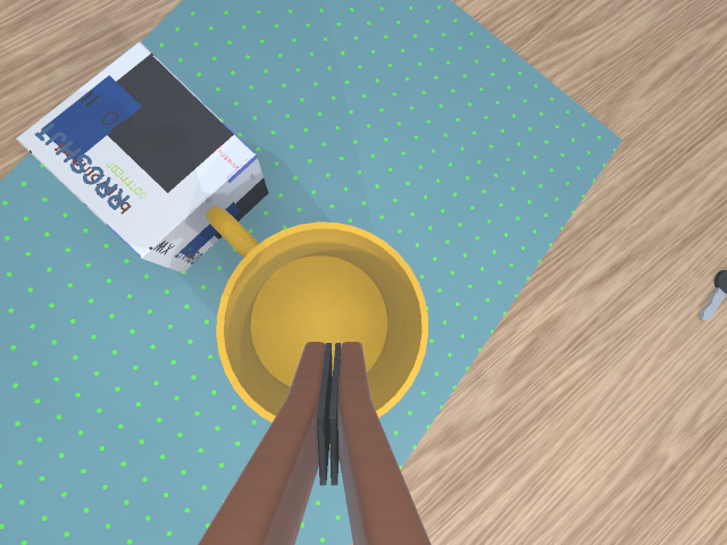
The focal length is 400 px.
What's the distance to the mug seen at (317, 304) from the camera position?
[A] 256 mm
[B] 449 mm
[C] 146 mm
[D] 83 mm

A

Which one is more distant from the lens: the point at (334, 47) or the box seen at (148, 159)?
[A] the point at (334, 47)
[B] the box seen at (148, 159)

A

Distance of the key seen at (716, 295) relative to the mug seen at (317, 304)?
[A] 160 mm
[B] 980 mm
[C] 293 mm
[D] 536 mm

C

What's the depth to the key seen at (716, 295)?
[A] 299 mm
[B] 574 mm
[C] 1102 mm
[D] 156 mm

A

